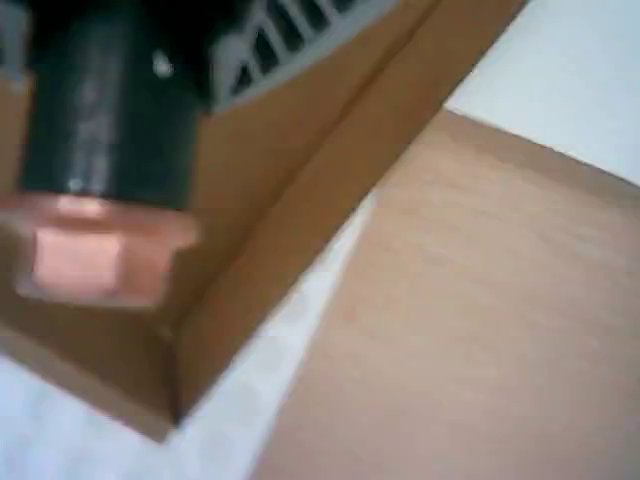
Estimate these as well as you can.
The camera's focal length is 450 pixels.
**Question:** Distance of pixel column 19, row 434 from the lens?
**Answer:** 24.5 centimetres

